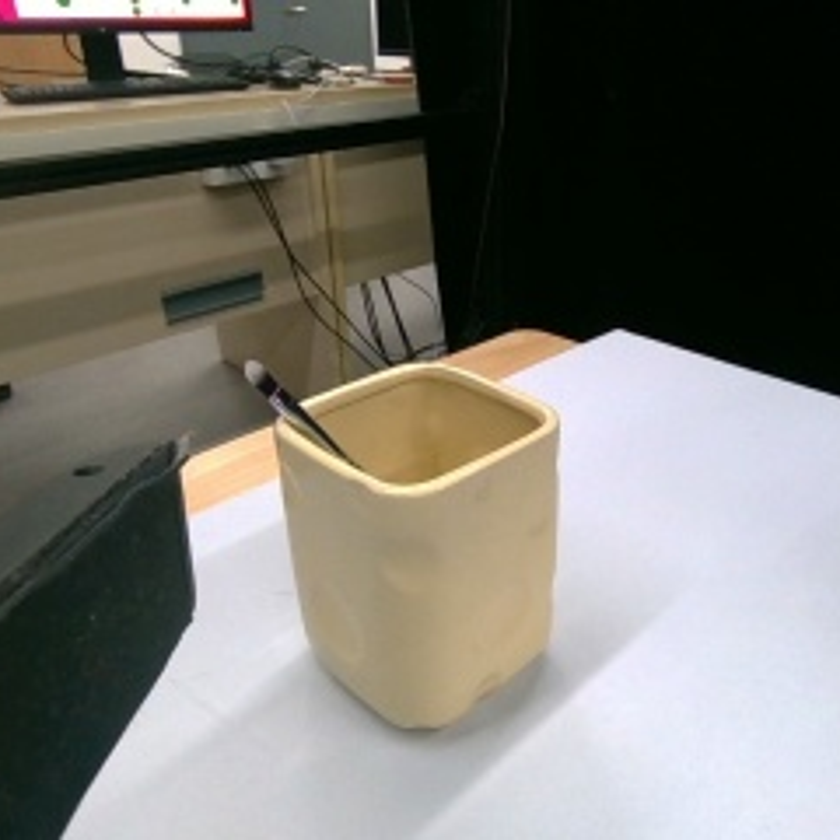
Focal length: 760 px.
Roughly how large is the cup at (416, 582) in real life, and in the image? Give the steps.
Real size ≈ 13.6 cm
Edges: (416, 365), (416, 726)
Apparent size = 726 - 365 = 361 px
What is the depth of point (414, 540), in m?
0.233
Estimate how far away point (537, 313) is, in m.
1.544
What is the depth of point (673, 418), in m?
0.499
